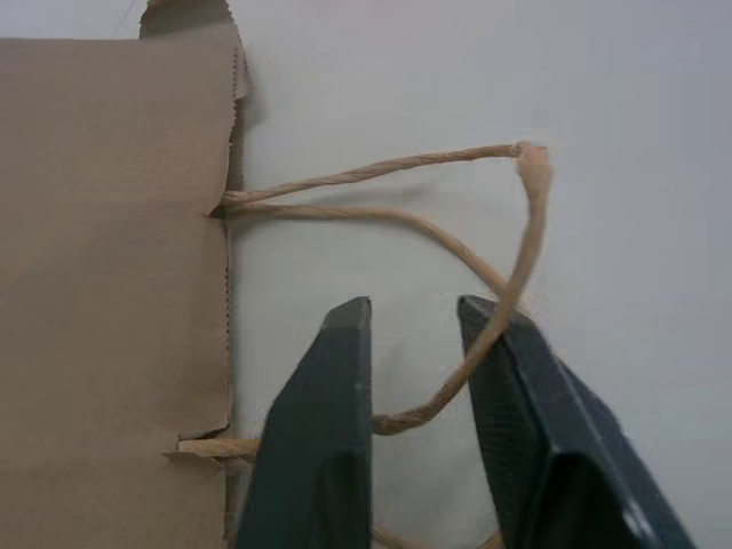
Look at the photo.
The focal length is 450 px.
depth at the spot at pixel (204, 304) (cm)	13
direct distance the spot at pixel (264, 70)–the spot at pixel (161, 269) (cm)	10
the spot at pixel (396, 209) camera depth (cm)	14
distance the spot at pixel (72, 530) to the spot at pixel (192, 347) (cm)	5
range delta the spot at pixel (247, 79) minus the spot at pixel (72, 530) (cm)	8
